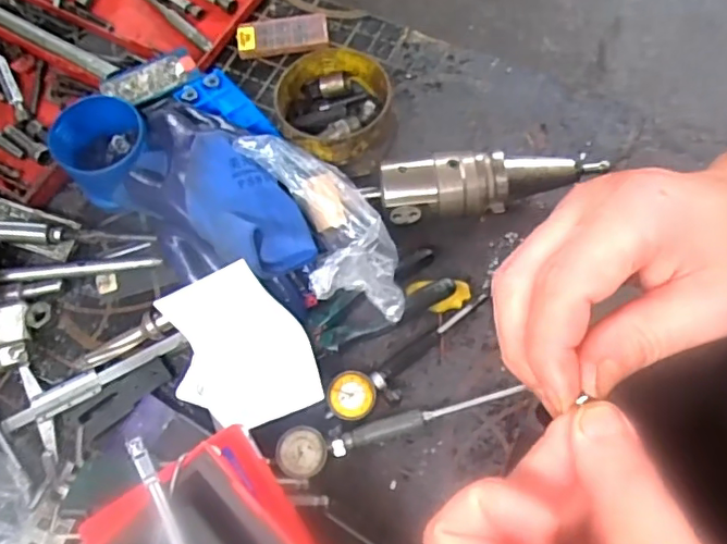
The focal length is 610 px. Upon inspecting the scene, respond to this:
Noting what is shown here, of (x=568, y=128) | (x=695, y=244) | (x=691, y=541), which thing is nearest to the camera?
(x=691, y=541)

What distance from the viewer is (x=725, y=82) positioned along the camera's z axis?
1434mm

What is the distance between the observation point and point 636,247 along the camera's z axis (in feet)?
0.720

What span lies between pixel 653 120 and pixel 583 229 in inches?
54.05

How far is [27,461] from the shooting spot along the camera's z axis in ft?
1.680

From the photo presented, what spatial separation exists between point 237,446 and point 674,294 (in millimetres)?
307

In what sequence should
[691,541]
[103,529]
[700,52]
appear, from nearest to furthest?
[691,541]
[103,529]
[700,52]

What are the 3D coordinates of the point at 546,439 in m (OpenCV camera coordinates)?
(0.068, 0.062, 0.225)

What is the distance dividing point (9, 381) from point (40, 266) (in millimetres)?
108

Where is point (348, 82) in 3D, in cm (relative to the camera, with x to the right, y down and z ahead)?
(-1.5, -19.1, 61.3)

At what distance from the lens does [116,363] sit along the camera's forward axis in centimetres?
54.2

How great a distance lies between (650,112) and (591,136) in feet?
3.126

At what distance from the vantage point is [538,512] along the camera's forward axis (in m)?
0.201

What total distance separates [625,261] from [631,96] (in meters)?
1.394

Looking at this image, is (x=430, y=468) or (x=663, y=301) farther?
(x=430, y=468)

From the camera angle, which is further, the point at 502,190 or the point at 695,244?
the point at 502,190

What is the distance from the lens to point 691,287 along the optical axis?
0.747ft

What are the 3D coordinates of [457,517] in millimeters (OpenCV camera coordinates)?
(32, 84, 209)

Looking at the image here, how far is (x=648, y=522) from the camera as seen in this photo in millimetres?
190

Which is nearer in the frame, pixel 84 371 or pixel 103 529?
pixel 103 529

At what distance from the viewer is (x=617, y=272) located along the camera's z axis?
0.218 metres

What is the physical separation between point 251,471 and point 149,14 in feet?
1.707

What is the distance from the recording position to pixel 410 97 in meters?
0.630
